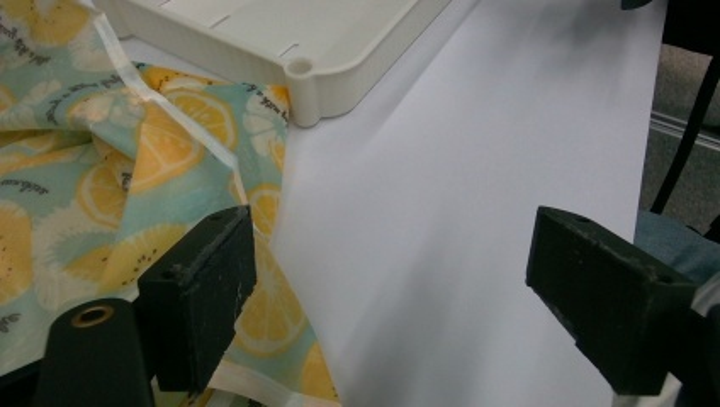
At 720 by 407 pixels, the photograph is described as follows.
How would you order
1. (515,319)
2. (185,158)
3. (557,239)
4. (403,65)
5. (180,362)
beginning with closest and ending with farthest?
(180,362), (557,239), (185,158), (515,319), (403,65)

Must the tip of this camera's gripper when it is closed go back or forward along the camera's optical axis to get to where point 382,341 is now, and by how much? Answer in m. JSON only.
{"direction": "forward", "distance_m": 0.036}

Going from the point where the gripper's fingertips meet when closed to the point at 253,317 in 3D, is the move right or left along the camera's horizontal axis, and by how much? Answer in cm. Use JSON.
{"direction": "left", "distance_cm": 4.5}

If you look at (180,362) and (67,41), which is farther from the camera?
(67,41)

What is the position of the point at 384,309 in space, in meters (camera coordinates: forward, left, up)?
(0.156, -0.011, -0.045)

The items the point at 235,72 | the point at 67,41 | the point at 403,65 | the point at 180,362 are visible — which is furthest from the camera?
the point at 403,65

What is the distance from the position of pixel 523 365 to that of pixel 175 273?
0.450ft

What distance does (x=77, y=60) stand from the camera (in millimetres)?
172

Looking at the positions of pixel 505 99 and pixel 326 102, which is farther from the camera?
pixel 505 99

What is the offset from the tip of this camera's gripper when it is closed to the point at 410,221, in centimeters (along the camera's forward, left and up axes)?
(6.8, -1.5, -0.2)

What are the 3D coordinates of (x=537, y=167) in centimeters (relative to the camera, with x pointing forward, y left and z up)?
(20.2, -9.9, 2.0)

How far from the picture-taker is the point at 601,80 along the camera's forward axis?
0.810ft

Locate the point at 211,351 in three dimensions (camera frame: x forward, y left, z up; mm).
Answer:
(71, 29, -29)

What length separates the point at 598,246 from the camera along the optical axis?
7.4cm

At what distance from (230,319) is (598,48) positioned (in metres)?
0.31

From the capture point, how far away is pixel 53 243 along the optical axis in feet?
0.40

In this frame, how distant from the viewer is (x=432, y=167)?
7.88 inches

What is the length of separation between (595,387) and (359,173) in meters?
0.14

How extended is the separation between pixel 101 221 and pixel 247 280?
84mm

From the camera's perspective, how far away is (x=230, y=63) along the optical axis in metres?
0.21

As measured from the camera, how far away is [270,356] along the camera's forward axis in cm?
12.2

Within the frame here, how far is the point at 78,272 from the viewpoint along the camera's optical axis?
11.7 centimetres

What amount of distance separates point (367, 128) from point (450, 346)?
126 mm

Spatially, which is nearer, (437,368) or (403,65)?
(437,368)

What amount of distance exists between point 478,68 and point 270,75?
140 mm

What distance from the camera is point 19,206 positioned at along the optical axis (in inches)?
5.18

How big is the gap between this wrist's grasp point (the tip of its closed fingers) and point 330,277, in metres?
0.06
